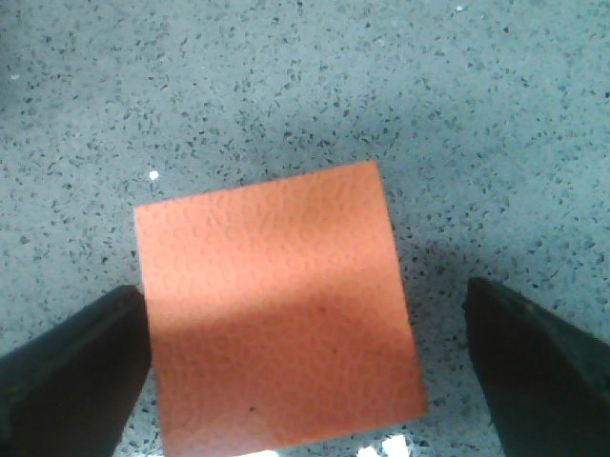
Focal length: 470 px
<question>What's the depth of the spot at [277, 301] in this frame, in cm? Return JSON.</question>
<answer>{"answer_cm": 10.4}</answer>
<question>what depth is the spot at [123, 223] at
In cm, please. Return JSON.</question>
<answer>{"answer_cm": 17.2}</answer>
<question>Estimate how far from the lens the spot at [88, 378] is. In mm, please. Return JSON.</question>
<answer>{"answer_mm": 80}</answer>
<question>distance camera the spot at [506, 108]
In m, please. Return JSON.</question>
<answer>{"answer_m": 0.179}</answer>
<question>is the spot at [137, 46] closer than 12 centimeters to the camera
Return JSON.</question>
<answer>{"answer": false}</answer>
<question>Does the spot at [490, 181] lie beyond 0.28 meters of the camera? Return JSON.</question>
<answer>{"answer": false}</answer>
